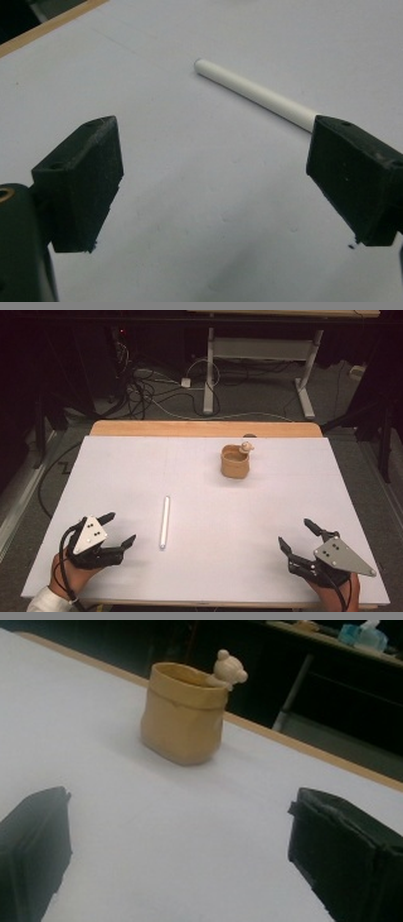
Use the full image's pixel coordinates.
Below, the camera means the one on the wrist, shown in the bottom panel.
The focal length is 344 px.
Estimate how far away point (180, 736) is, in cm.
32.4
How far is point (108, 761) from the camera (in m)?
0.315
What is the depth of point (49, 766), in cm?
29.0
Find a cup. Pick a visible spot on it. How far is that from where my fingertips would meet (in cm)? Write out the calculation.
Where the fingertips would meet: at (179, 826), depth ≈ 11.2 cm
Cup: at (182, 712), depth ≈ 31.3 cm
Forward = object depth − fingertip depth = 31.3 − 11.2 = 20.1 cm
Right of the fingertips ≈ 1.9 cm
Down from the fingertips ≈ -8.9 cm
Straight-line distance = √(forward² + right² + down²) = √(20.1² + 1.9² + (-8.9)²) = 22.1 cm
